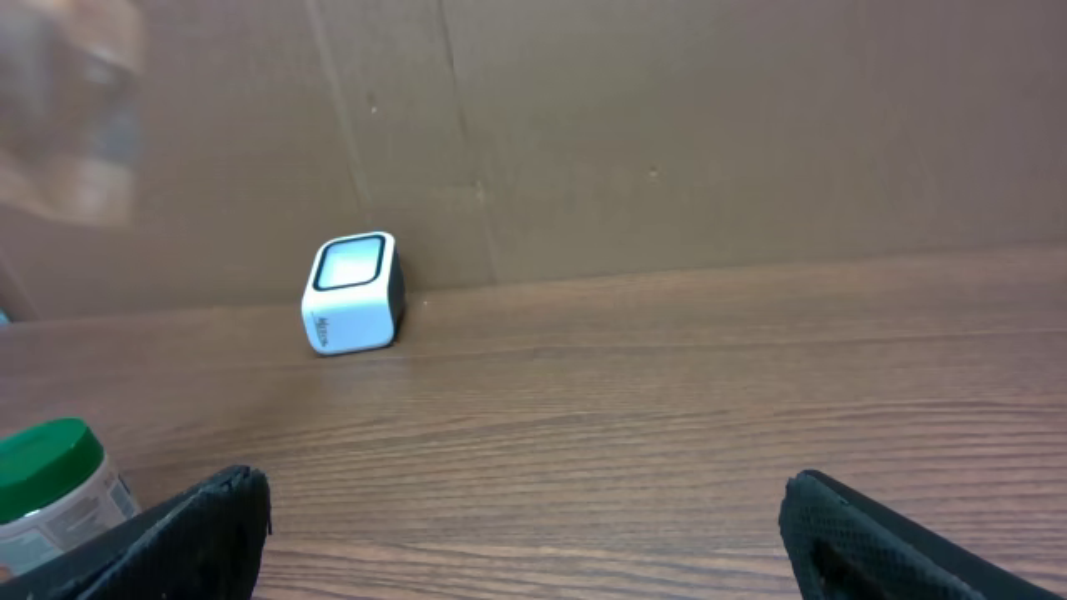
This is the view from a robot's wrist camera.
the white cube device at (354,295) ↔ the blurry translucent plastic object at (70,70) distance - 0.464m.
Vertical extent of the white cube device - 0.088m.
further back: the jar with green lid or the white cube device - The white cube device.
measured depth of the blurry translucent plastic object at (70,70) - 0.635m.
